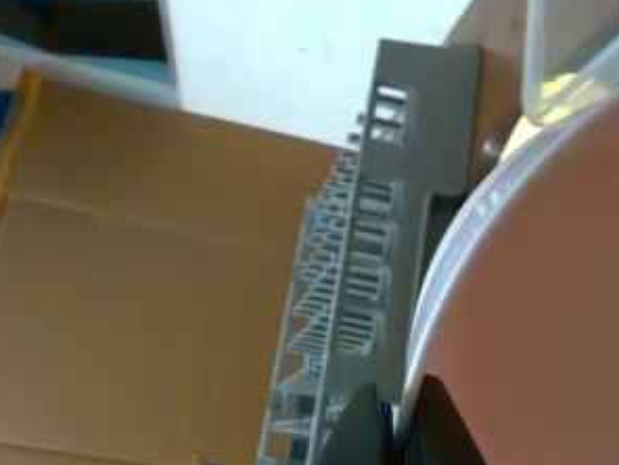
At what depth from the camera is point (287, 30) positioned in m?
0.876

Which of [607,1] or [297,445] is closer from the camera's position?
[607,1]

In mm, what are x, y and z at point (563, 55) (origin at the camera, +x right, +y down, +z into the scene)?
(80, -55, 202)

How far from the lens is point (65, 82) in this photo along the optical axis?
121.6 centimetres

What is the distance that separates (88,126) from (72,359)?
1.277ft

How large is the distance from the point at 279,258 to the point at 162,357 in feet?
0.823

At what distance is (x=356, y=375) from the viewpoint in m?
0.552

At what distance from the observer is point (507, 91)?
0.549m

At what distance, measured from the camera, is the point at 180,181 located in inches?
47.86

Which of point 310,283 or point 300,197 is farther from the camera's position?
point 300,197

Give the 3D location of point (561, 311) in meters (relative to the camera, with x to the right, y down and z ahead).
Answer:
(0.041, 0.013, 0.108)

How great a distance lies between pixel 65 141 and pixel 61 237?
0.165 metres

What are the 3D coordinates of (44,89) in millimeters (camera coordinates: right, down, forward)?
(-450, -249, 1209)

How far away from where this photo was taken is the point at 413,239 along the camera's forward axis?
588 millimetres

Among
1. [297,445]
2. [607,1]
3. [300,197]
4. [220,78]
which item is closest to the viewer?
[607,1]

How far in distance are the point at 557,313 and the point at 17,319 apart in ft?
3.832

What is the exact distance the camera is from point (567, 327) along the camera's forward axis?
0.109 metres

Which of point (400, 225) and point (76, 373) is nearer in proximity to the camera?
point (400, 225)

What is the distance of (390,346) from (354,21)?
43.6 centimetres

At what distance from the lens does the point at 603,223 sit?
102 mm

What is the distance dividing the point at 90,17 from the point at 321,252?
2.169 ft

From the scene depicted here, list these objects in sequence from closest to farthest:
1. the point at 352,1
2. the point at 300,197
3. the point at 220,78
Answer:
the point at 352,1, the point at 220,78, the point at 300,197

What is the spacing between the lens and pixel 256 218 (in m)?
1.221
